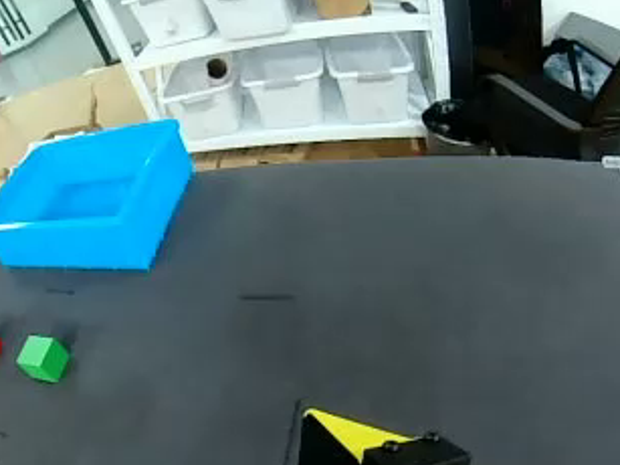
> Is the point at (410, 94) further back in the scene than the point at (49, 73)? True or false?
false
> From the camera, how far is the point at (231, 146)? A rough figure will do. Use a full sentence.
The camera depth at the point at (231, 146) is 1.7 meters.
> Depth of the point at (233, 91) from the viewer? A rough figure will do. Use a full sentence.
The range from the camera to the point at (233, 91) is 1.5 meters.
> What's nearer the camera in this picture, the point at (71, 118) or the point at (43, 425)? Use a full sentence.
Measured from the camera, the closer of the point at (71, 118) and the point at (43, 425) is the point at (43, 425).
